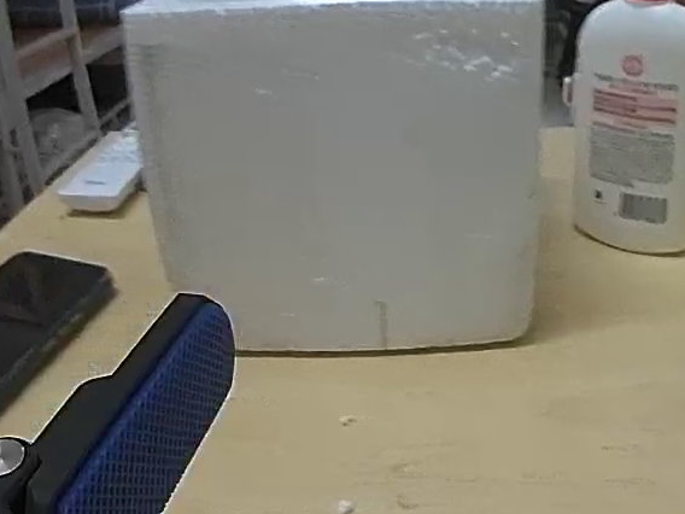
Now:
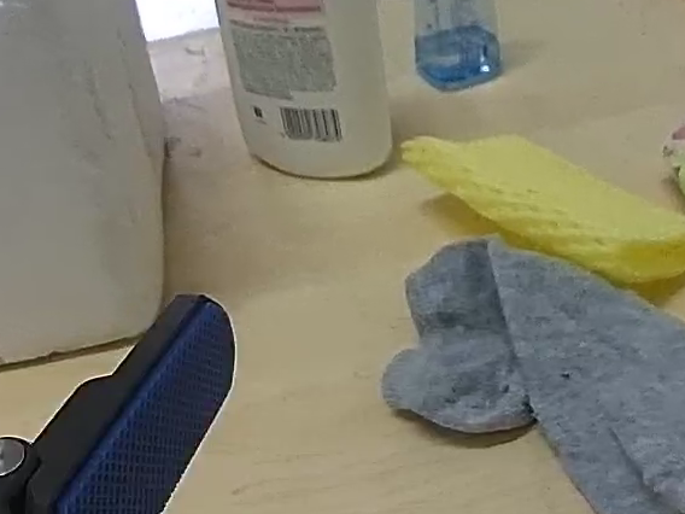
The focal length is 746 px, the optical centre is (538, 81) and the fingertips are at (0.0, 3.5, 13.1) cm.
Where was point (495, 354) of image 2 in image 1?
out of view
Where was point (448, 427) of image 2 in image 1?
out of view
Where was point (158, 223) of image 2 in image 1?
[536, 262]
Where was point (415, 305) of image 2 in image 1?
out of view
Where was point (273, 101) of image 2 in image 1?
[615, 187]
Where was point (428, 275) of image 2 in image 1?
out of view
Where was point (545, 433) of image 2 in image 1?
out of view
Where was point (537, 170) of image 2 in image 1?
out of view
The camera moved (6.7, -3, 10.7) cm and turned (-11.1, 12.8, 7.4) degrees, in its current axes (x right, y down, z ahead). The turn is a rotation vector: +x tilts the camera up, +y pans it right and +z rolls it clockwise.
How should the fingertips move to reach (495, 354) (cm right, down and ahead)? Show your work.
Same point in image 1: out of view, so can't triangulate
Depth ≈ 21.4 cm
Right of the camera ≈ -1.3 cm
Down from the camera ≈ 8.2 cm
Offset = (right, down, depth) - fingertips = (-1.3, 8.2, 21.4) - (0.0, 3.5, 13.1) = (-1.3, 4.7, 8.3) cm
Would the fingertips close on that exact spot? no
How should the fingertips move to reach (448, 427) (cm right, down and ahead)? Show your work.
Same point in image 1: out of view, so can't triangulate
Depth ≈ 19.3 cm
Right of the camera ≈ -2.6 cm
Down from the camera ≈ 9.8 cm
Offset = (right, down, depth) - fingertips = (-2.6, 9.8, 19.3) - (0.0, 3.5, 13.1) = (-2.6, 6.3, 6.2) cm
Would the fingertips close on that exact spot? no
